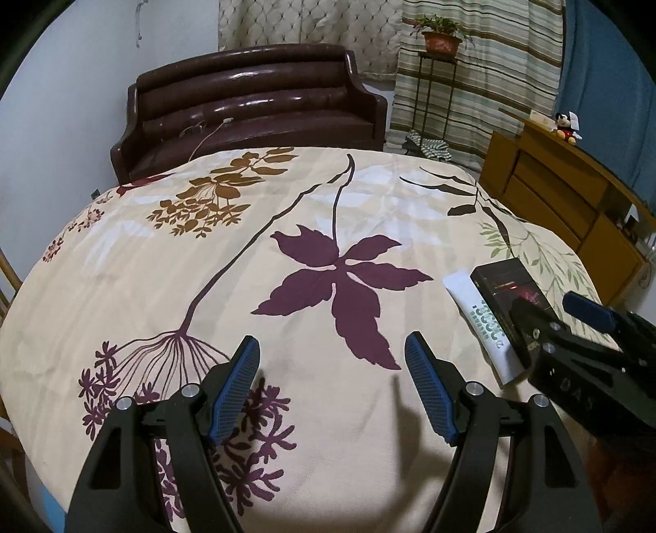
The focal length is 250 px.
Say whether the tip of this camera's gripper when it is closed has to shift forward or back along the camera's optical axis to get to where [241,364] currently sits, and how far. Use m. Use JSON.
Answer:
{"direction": "back", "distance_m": 0.037}

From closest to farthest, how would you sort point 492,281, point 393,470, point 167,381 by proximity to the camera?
point 393,470 → point 167,381 → point 492,281

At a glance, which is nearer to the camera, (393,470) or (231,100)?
(393,470)

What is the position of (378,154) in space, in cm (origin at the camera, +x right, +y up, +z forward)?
(8.3, 21.7, 40.9)

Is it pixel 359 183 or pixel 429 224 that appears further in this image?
pixel 359 183

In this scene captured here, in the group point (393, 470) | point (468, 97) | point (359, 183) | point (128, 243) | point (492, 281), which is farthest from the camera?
point (468, 97)

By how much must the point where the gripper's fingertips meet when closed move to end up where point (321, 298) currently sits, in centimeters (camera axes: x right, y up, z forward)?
(-0.7, 1.9, 4.0)

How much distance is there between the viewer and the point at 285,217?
0.765ft

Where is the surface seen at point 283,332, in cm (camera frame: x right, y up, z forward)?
(-3.0, -3.5, 15.1)

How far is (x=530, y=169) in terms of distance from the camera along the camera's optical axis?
1060mm

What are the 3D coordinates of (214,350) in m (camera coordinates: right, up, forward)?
(-0.072, -0.046, 0.137)

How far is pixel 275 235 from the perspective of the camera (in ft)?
0.701

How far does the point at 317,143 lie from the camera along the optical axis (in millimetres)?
1481

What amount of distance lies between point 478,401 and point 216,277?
0.182 metres

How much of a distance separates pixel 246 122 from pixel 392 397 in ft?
6.020

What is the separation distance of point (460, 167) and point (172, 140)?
2318 millimetres

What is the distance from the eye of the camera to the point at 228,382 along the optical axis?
3.14 inches

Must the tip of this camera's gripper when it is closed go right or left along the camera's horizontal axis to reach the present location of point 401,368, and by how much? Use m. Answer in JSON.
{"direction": "right", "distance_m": 0.041}

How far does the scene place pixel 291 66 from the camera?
1.474 meters

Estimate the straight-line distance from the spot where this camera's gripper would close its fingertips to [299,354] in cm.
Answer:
2.5

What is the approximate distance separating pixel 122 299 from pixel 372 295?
205mm

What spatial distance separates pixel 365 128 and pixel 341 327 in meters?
1.735

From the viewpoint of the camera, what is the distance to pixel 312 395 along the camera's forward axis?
125 millimetres

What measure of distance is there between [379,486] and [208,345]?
0.418 feet

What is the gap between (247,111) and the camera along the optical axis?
148.8cm

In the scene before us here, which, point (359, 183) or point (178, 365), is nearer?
point (178, 365)

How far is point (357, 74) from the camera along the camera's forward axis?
5.245 feet
